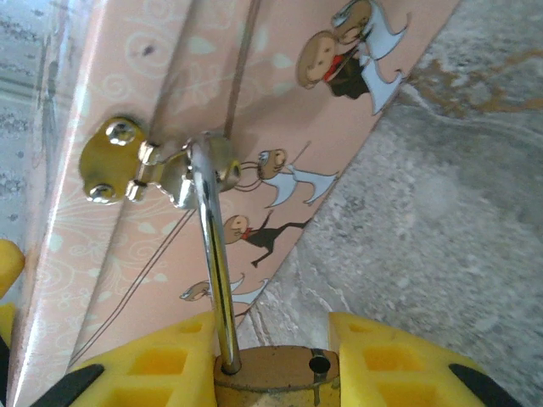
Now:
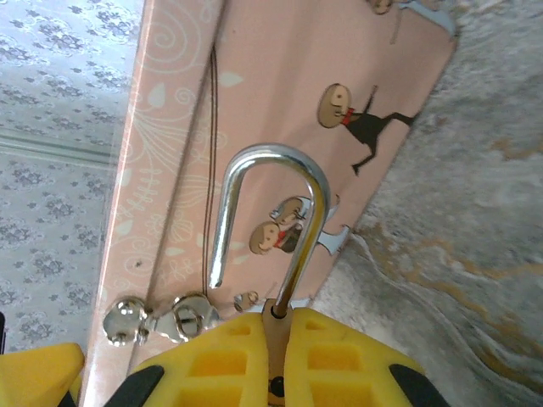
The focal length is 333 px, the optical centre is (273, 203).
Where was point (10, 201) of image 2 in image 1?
out of view
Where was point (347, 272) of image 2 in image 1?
[385, 130]
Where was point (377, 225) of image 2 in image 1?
[433, 62]
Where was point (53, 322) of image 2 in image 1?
out of view
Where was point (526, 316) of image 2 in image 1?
out of view
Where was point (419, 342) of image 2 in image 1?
[501, 178]
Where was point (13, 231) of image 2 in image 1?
out of view
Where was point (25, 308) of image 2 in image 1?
out of view
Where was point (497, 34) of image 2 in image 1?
out of view
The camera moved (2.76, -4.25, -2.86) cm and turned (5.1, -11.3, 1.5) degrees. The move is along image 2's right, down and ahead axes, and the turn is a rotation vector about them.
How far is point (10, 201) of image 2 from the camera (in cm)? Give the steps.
Match in image 1: out of view, so can't triangulate
Depth ≈ 62.3 cm
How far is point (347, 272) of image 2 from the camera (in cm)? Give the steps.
Match in image 1: (385, 130)
Lens distortion: small
With the camera's turn undone = (385, 130) rotated by (-5.1, 11.3, -1.5) degrees = (460, 151)
Disparity in y = 151 - 272 = -121 px
Pixels from centre = 151 - 203 = -52 px
Depth = (focal length · move down - pixels from centre · move ahead) / disparity = (333 · (-4.25) - (-52) · (-2.86)) / (-121) = (-1415.25 - 148.72) / (-121) = -1563.97 / (-121) = 12.9 cm
